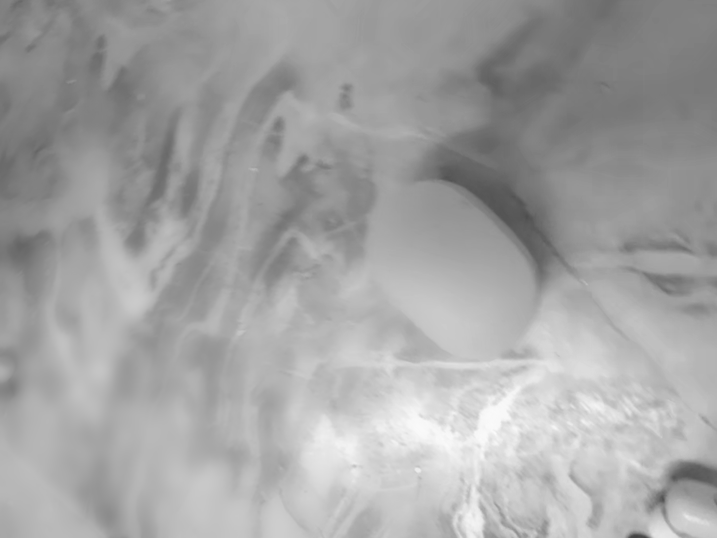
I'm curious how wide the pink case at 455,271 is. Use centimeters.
5.9
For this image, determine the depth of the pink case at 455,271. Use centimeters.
16.8
